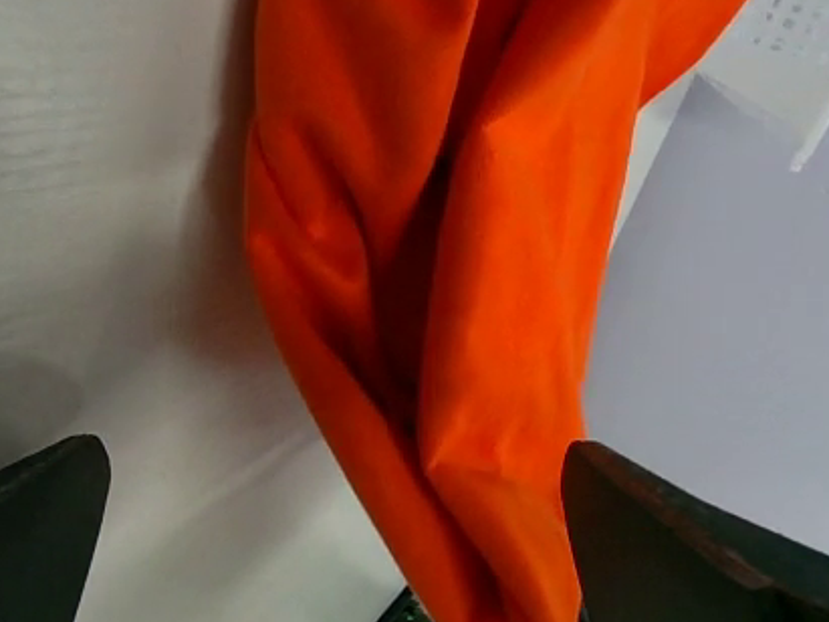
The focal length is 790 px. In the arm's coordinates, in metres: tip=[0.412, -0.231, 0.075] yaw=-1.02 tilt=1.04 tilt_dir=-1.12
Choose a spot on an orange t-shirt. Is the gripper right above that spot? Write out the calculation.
Orange t-shirt: at (426, 87)
Where the gripper would land: (149, 351)
Error right in the picture: about 0.044 m
Error up in the picture: about 0.049 m
Picture right, in the arm's axes = (cos(yaw), sin(yaw)) = (cos(-1.02), sin(-1.02)) = (0.523, -0.852)
Picture up, in the arm's axes = (-sin(yaw), cos(yaw)) = (0.852, 0.523)
Move = error right * picture right + error up * picture up = 0.044 * (0.523, -0.852) + 0.049 * (0.852, 0.523) = (0.065, -0.012) m
Goal = tip + move = (0.412, -0.231) + (0.065, -0.012) = (0.477, -0.243) m
Length of the move = sqrt(0.065^2 + (-0.012)^2) = 0.066 m
Lined up (within 0.02 m)? 0.066 >= 0.02, so no
